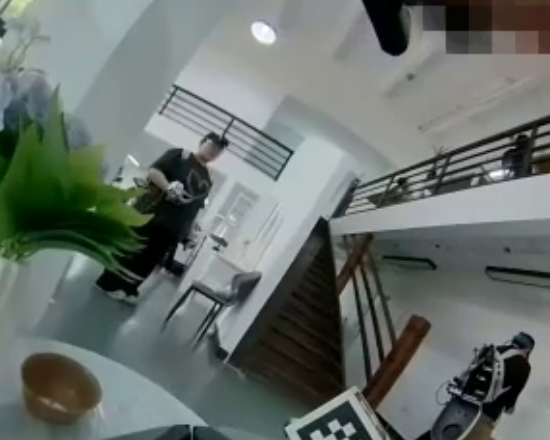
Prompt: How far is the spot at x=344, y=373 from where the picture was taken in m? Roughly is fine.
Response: 3.1 meters

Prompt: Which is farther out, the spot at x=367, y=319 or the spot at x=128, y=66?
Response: the spot at x=367, y=319

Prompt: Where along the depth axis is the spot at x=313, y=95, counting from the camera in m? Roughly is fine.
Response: 6.0 meters

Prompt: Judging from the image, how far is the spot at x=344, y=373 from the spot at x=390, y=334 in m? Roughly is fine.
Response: 0.7 meters

